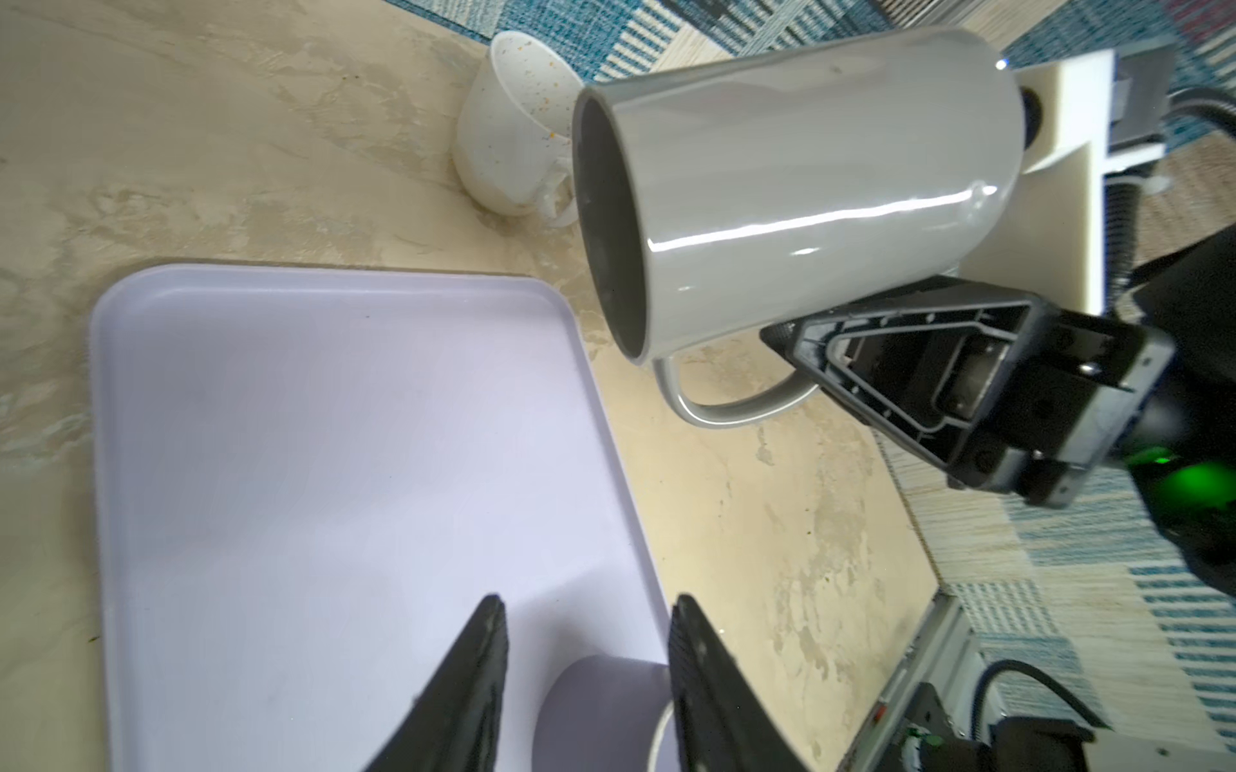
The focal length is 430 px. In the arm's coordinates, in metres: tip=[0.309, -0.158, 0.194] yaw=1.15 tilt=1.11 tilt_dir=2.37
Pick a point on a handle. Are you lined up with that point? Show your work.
Handle: pixel (736, 413)
Spot straight below the gripper: (388, 638)
Error right in the image: about 0.075 m
Error up in the image: about 0.070 m
Image right, in the arm's axes = (cos(yaw), sin(yaw)) = (cos(1.15), sin(1.15)) = (0.408, 0.913)
Image up, in the arm's axes = (-sin(yaw), cos(yaw)) = (-0.913, 0.408)
Move = error right * image right + error up * image up = 0.075 * (0.408, 0.913) + 0.070 * (-0.913, 0.408) = (-0.033, 0.097) m
Goal = tip + move = (0.309, -0.158) + (-0.033, 0.097) = (0.276, -0.061) m
Distance to move = sqrt((-0.033)^2 + 0.097^2) = 0.102 m
Lined up (within 0.02 m)? 0.102 >= 0.02, so no
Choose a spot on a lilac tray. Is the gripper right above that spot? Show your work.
Lilac tray: pixel (358, 464)
Spot straight below the gripper: (388, 638)
Error right in the image: about -0.035 m
Error up in the image: about 0.078 m
Image right, in the arm's axes = (cos(yaw), sin(yaw)) = (cos(1.15), sin(1.15)) = (0.408, 0.913)
Image up, in the arm's axes = (-sin(yaw), cos(yaw)) = (-0.913, 0.408)
Move = error right * image right + error up * image up = -0.035 * (0.408, 0.913) + 0.078 * (-0.913, 0.408) = (-0.085, 0.000) m
Goal = tip + move = (0.309, -0.158) + (-0.085, 0.000) = (0.224, -0.158) m
Distance to move = sqrt((-0.085)^2 + 0.000^2) = 0.085 m
Lined up (within 0.02 m)? 0.085 >= 0.02, so no
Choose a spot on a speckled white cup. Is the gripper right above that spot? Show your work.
Speckled white cup: pixel (512, 132)
Spot straight below the gripper: (388, 638)
Error right in the image: about -0.002 m
Error up in the image: about 0.281 m
Image right, in the arm's axes = (cos(yaw), sin(yaw)) = (cos(1.15), sin(1.15)) = (0.408, 0.913)
Image up, in the arm's axes = (-sin(yaw), cos(yaw)) = (-0.913, 0.408)
Move = error right * image right + error up * image up = -0.002 * (0.408, 0.913) + 0.281 * (-0.913, 0.408) = (-0.257, 0.113) m
Goal = tip + move = (0.309, -0.158) + (-0.257, 0.113) = (0.052, -0.045) m
Distance to move = sqrt((-0.257)^2 + 0.113^2) = 0.281 m
Lined up (within 0.02 m)? 0.281 >= 0.02, so no
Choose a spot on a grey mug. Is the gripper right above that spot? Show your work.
Grey mug: pixel (787, 181)
Spot straight below the gripper: (388, 638)
Error right in the image: about 0.021 m
Error up in the image: about 0.090 m
Image right, in the arm's axes = (cos(yaw), sin(yaw)) = (cos(1.15), sin(1.15)) = (0.408, 0.913)
Image up, in the arm's axes = (-sin(yaw), cos(yaw)) = (-0.913, 0.408)
Move = error right * image right + error up * image up = 0.021 * (0.408, 0.913) + 0.090 * (-0.913, 0.408) = (-0.074, 0.056) m
Goal = tip + move = (0.309, -0.158) + (-0.074, 0.056) = (0.235, -0.102) m
Distance to move = sqrt((-0.074)^2 + 0.056^2) = 0.093 m
Lined up (within 0.02 m)? 0.093 >= 0.02, so no
